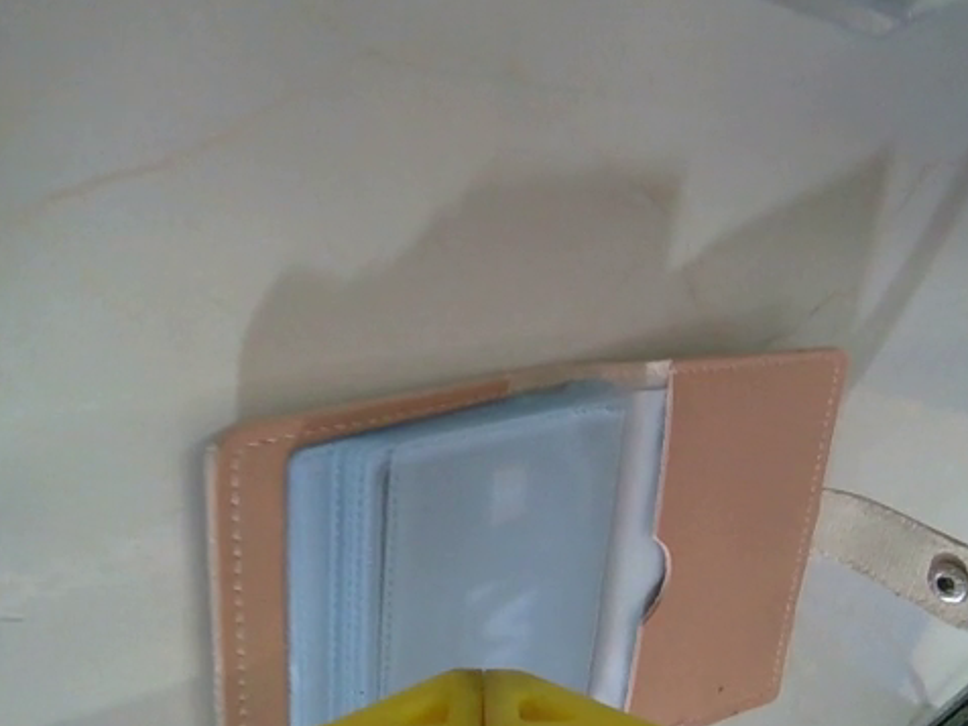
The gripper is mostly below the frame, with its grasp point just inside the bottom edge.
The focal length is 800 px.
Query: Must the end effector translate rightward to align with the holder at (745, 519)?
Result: Yes.
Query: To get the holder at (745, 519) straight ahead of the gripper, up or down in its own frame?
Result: Down.
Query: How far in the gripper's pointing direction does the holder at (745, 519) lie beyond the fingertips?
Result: 10.3cm.
